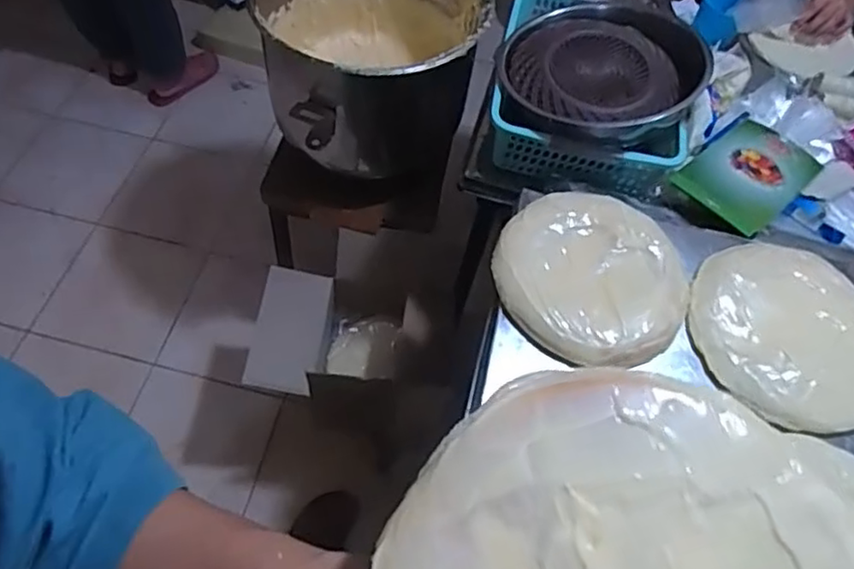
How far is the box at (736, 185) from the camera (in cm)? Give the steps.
Endpoints: (780, 135), (710, 212)
True size ≈ 13.0 cm
Size in the image = √((780 − 710)² + (212 − 135)²) = 104 px
Focal length ≈ 640 px
Distance = focal length × true size / size in the image = 640 × 13.0 / 104 = 80.0 cm
